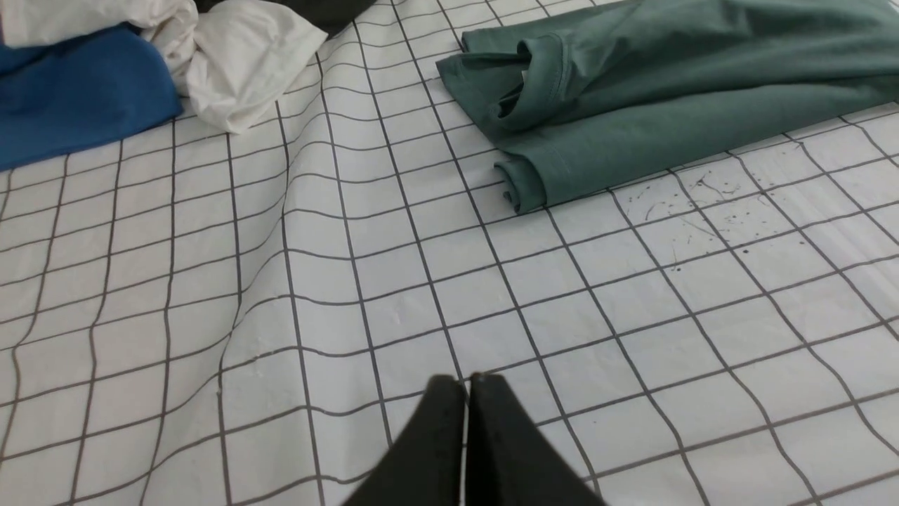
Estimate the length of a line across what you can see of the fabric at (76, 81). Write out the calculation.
Physical size ≈ 10.2 cm
Endpoints: (66, 41), (93, 146)
Apparent size = √((93 − 66)² + (146 − 41)²) = 108 px
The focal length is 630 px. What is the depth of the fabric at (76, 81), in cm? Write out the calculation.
Distance = focal length × physical size / apparent size = 630 × 10.2 / 108 = 59.5 cm
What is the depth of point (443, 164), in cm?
50.2
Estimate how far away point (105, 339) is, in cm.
42.3
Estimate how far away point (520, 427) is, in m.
0.094
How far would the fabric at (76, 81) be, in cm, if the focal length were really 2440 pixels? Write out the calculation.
Distance = focal length × physical size / apparent size = 2440 × 10.2 / 108 = 230.4 cm
